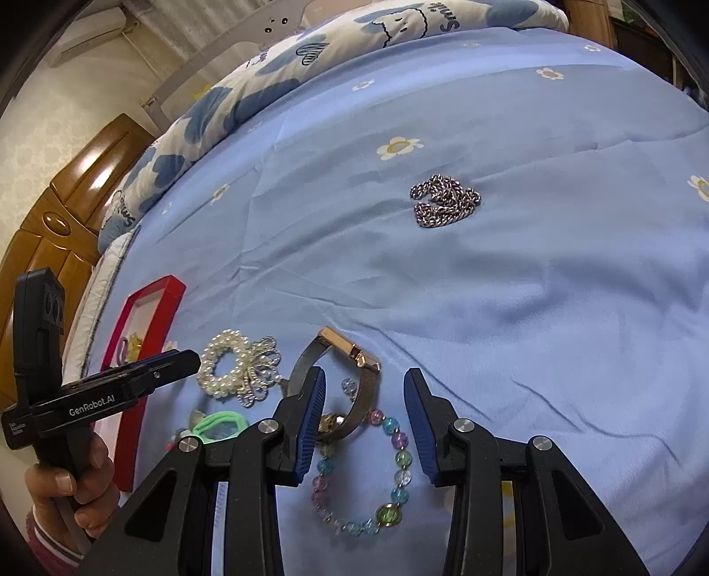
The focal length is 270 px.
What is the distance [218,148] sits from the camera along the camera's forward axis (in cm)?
64.2

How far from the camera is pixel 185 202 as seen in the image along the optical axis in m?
0.512

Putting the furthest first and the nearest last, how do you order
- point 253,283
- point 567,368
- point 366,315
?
point 253,283, point 366,315, point 567,368

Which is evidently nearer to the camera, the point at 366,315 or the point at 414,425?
the point at 414,425

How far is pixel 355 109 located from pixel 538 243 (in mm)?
354

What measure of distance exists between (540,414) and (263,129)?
67.9 cm

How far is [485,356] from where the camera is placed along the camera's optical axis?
0.122 m

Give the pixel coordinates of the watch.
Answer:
(340, 355)

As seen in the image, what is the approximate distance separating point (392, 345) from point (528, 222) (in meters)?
0.117

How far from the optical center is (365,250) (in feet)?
0.637

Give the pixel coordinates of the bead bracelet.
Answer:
[404, 471]

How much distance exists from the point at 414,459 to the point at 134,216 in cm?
113.6

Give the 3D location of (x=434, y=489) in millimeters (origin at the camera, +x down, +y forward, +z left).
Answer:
(84, 99, -34)

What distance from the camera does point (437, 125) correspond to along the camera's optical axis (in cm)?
23.9

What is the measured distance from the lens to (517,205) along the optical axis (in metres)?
0.155

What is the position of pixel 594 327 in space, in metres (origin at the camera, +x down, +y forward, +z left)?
(0.012, 0.098, -0.117)

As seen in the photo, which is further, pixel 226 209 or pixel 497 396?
pixel 226 209

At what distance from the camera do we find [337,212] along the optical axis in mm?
229

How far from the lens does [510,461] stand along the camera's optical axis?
0.064 metres
